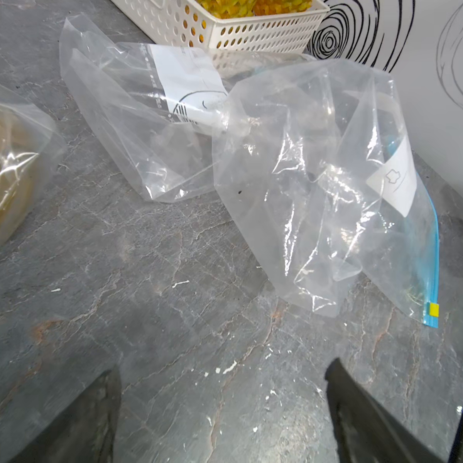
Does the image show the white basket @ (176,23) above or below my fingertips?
In the image, the white basket @ (176,23) is above the fingertips.
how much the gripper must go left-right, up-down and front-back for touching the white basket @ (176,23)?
Shift 5.8 cm to the left, 16.5 cm up and 35.3 cm forward.
